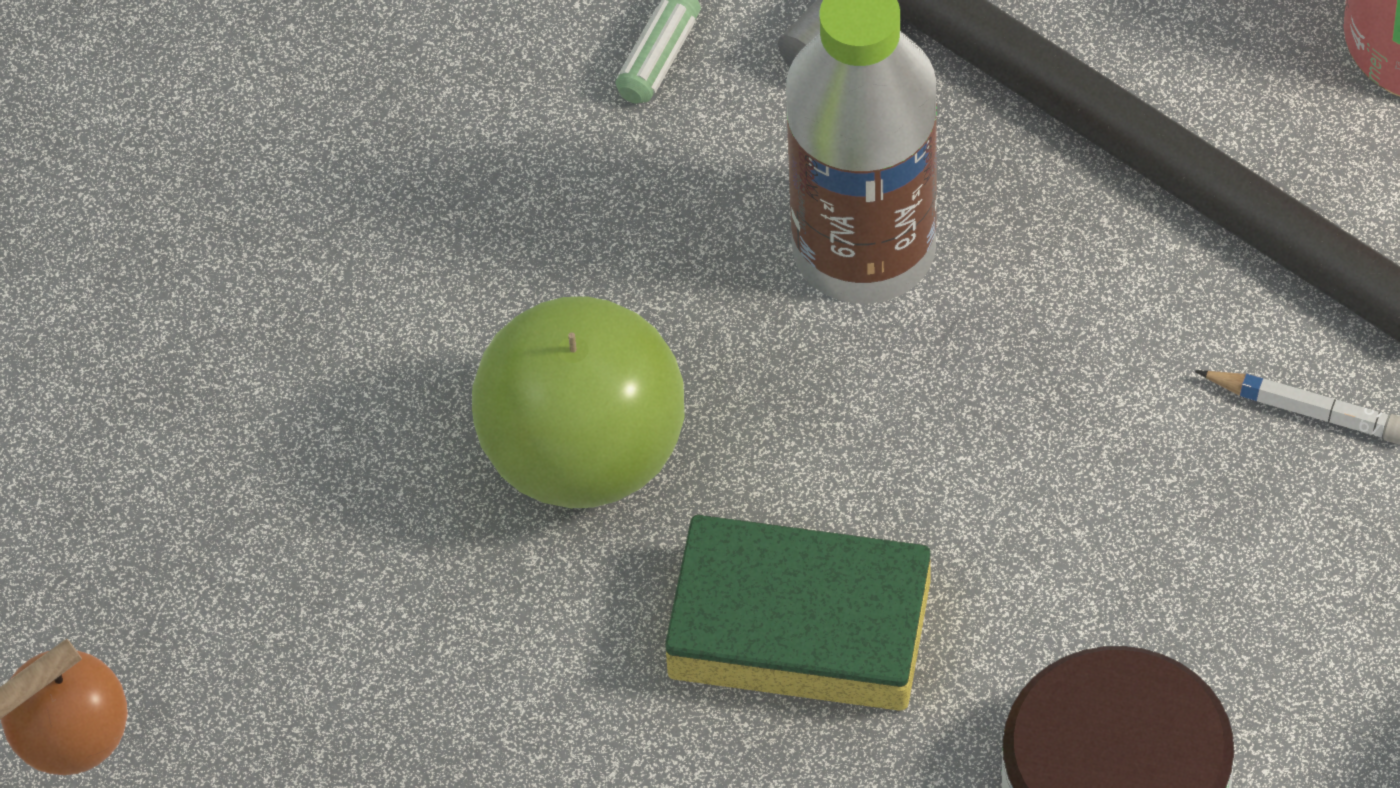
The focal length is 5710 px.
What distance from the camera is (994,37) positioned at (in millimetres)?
2277

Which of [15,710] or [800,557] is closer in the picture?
[15,710]

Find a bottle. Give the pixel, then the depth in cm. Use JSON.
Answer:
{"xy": [862, 154], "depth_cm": 215.3}

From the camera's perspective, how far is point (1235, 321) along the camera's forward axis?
2.231 m

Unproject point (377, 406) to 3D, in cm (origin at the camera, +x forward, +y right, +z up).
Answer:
(222.4, -12.6, -0.5)

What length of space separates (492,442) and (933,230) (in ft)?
0.665

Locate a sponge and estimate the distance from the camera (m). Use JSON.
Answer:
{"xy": [798, 612], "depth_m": 2.139}

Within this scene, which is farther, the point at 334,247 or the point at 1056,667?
the point at 334,247

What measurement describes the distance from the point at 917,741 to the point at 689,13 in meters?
0.339

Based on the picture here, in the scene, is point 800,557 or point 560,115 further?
point 560,115

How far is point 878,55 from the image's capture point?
2.125 meters

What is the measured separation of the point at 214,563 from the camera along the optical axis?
218.9cm

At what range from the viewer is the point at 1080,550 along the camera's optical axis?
217.9cm

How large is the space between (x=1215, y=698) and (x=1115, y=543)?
0.098m

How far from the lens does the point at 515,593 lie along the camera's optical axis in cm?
217.7

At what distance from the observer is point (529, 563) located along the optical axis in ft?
7.166

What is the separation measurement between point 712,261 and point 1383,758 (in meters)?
0.337

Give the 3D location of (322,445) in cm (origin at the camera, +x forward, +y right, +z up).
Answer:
(221.5, -14.6, -2.0)

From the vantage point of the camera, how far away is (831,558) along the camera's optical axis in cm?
215.1
